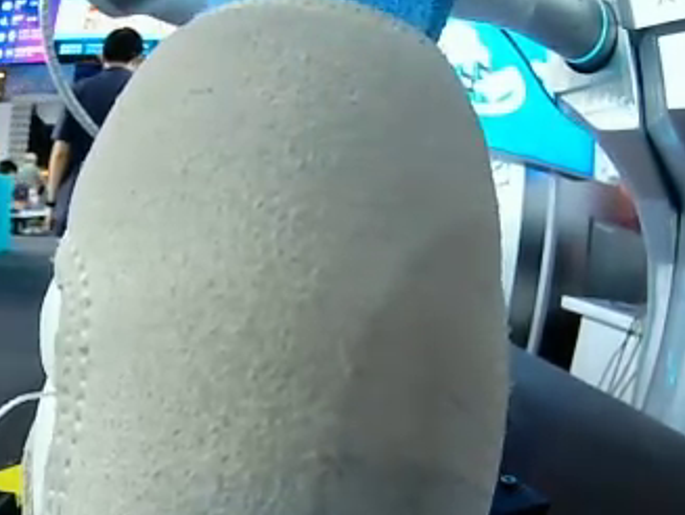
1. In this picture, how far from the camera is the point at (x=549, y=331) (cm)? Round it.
Roughly 195 cm.
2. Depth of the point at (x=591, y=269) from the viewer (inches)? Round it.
Roughly 72 in from the viewpoint.
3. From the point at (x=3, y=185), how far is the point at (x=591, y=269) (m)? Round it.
Approximately 2.15 m.
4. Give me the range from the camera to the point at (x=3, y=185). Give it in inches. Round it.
Estimated at 23 in.
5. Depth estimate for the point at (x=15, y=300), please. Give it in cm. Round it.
Somewhere near 34 cm.
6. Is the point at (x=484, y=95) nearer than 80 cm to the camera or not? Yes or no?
no
